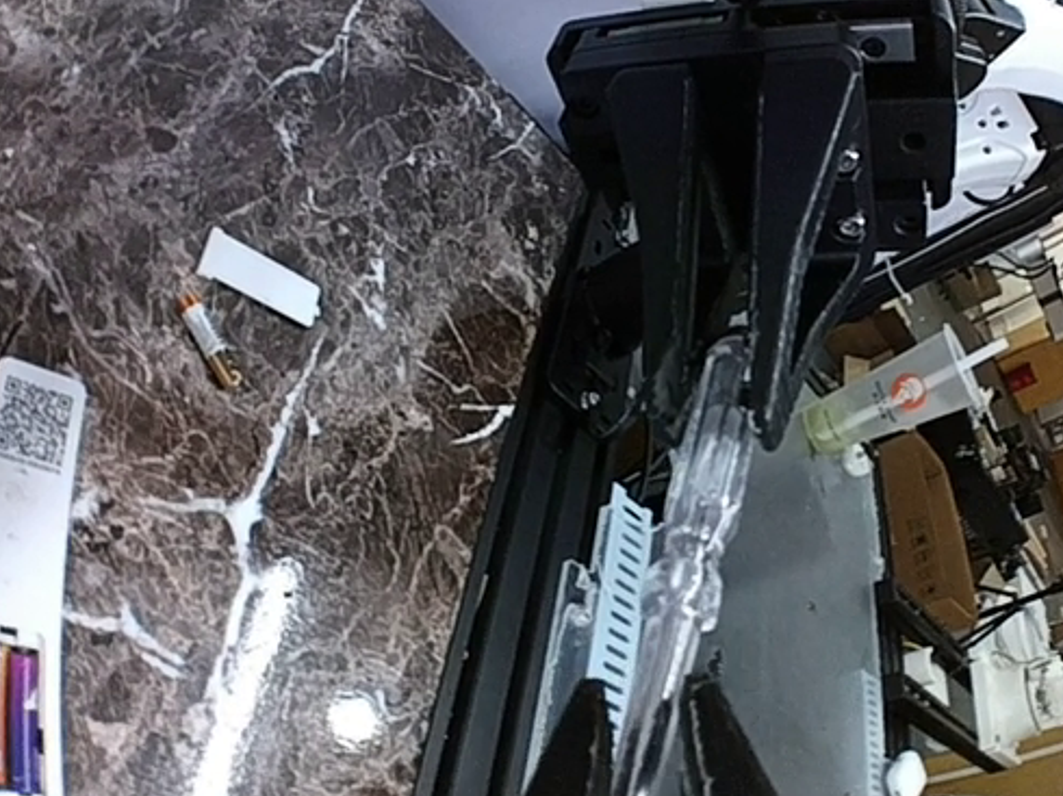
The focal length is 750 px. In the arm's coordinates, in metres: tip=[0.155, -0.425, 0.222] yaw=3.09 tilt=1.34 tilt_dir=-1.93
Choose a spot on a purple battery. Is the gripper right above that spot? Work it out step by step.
Purple battery: at (24, 671)
Going straight down, the gripper lands at: (648, 705)
Error right in the picture ≈ -0.052 m
Error up in the picture ≈ 0.003 m
Picture right, in the arm's axes = (cos(yaw), sin(yaw)) = (cos(3.09), sin(3.09)) = (-0.999, 0.052)
Picture up, in the arm's axes = (-sin(yaw), cos(yaw)) = (-0.052, -0.999)
Move = error right × picture right + error up × picture up = -0.052 × (-0.999, 0.052) + 0.003 × (-0.052, -0.999) = (0.052, -0.006) m
Target = tip + move = (0.155, -0.425) + (0.052, -0.006) = (0.207, -0.431) m
Distance to move = √(0.052² + (-0.006)²) = 0.052 m
Lined up (within 0.02 m)? 0.052 ≥ 0.02, so no
